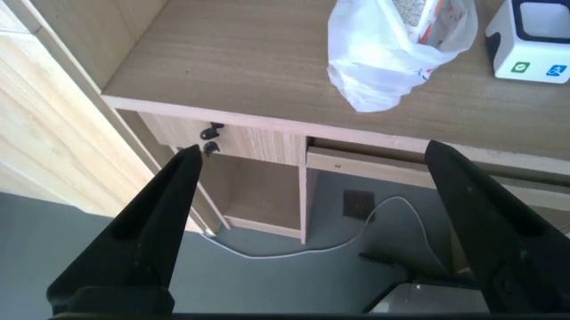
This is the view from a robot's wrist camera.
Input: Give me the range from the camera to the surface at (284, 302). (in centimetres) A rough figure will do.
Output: 96 cm
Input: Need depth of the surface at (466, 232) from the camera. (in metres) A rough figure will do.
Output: 0.10 m
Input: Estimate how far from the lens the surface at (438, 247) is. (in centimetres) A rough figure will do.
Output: 102 cm
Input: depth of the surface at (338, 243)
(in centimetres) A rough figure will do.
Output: 105 cm
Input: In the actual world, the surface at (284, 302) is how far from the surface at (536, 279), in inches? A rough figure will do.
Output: 39 in
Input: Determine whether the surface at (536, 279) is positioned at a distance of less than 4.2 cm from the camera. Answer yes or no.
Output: no
